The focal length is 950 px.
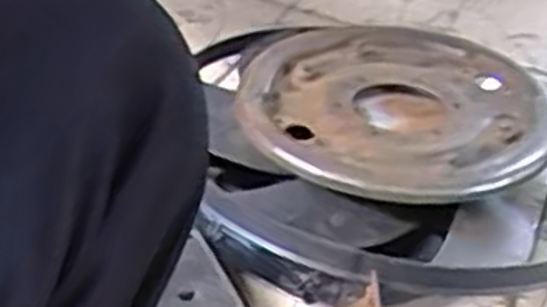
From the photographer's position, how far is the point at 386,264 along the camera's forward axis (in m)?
0.71

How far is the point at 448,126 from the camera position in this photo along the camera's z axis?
2.779 ft

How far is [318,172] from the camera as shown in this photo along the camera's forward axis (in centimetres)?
77.5

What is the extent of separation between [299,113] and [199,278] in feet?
0.57

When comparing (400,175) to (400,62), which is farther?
(400,62)

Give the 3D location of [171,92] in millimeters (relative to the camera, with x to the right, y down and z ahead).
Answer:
(-38, -23, 361)

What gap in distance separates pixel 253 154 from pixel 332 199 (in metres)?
0.09

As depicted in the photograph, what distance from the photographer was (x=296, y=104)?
86.3 centimetres

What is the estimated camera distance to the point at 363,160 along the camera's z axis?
0.79 meters

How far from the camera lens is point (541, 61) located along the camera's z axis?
112.0cm

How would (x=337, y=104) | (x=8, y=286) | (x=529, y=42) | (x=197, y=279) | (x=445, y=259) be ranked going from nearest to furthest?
(x=8, y=286) < (x=445, y=259) < (x=197, y=279) < (x=337, y=104) < (x=529, y=42)

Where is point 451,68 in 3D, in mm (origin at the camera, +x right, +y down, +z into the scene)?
(174, -83, 922)

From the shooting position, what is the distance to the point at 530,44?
114.3 cm

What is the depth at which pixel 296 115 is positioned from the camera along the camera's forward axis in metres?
0.85

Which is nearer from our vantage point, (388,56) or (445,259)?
(445,259)

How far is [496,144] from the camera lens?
0.80m

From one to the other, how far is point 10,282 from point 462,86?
658 millimetres

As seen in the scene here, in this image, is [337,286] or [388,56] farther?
[388,56]

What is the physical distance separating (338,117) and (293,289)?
162mm

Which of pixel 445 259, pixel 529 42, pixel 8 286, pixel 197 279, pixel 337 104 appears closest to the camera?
pixel 8 286

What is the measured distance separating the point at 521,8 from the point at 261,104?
19.85 inches

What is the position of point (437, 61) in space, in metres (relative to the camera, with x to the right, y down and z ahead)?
(0.161, -0.091, 0.929)

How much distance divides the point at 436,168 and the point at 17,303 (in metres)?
0.51
